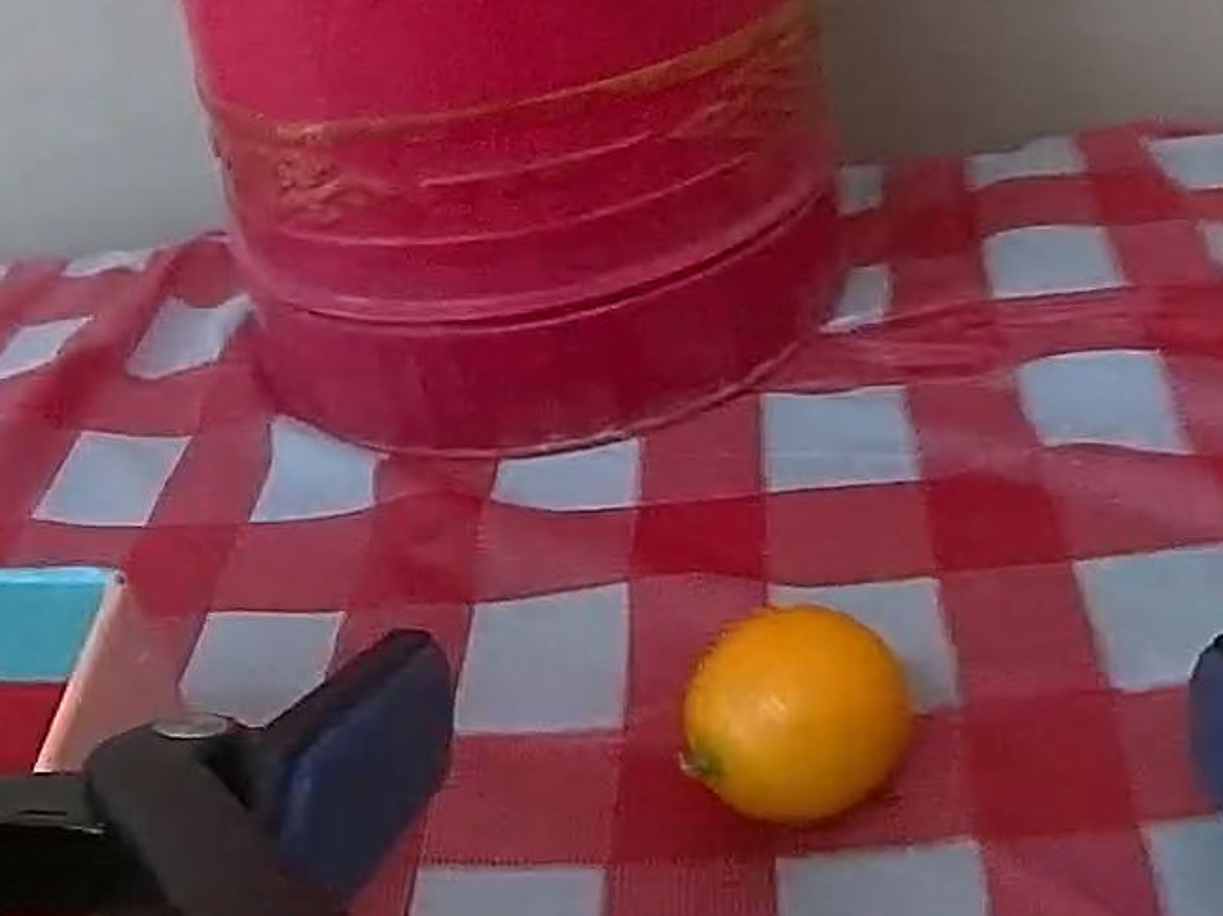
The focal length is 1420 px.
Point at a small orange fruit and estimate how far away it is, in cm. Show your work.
Position in the image: (797, 703)
Opposite edges: (727, 801), (869, 628)
Span in the image = sqrt((869 - 727)**2 + (801 - 628)**2) = 224 px
Physical span ~ 3.2 cm
Depth = focal length * physical span / span in the image = 1420 * 3.2 / 224 = 20.3 cm
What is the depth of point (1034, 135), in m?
0.427
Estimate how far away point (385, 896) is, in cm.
19.6
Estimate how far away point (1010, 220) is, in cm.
35.3
